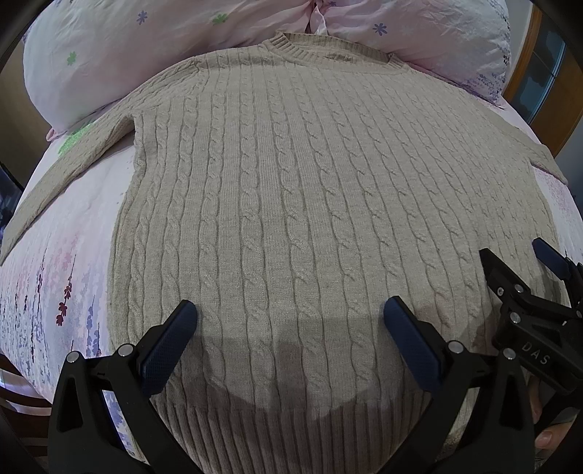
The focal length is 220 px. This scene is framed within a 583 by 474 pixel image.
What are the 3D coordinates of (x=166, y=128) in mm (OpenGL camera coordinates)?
(-103, 92, -149)

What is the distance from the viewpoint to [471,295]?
0.10 meters

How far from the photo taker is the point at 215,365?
91mm

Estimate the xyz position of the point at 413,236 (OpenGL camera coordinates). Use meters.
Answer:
(0.072, 0.002, -0.119)

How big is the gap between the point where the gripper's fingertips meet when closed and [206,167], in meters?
0.10

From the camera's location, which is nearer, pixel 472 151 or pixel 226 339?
pixel 226 339

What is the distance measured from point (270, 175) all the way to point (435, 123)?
0.19m

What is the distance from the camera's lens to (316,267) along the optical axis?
111 millimetres

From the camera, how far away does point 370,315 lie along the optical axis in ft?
0.33

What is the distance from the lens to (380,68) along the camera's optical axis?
230 mm

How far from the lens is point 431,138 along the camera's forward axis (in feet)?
0.54

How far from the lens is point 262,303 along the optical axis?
0.10 m

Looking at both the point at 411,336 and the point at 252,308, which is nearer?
the point at 411,336

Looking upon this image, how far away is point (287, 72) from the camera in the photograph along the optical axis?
8.14 inches

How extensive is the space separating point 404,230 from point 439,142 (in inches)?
4.69

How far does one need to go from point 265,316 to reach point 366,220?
0.247 feet

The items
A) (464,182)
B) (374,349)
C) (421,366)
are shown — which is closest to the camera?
(421,366)

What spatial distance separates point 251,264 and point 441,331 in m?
0.11

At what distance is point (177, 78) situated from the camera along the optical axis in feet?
0.65

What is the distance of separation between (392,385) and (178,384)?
107 mm

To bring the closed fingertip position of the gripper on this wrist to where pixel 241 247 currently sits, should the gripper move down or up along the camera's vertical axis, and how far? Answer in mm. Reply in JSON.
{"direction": "up", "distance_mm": 31}

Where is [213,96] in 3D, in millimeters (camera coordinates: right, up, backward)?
(-74, 138, -174)

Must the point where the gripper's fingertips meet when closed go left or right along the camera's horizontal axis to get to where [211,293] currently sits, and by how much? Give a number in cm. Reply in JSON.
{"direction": "left", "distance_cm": 3.9}

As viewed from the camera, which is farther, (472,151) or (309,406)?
(472,151)

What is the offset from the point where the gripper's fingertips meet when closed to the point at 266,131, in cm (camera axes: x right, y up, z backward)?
(-1.8, 11.5, -2.2)

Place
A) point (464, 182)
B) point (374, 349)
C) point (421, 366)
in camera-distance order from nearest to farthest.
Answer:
1. point (421, 366)
2. point (374, 349)
3. point (464, 182)

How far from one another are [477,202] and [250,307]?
18.1 cm
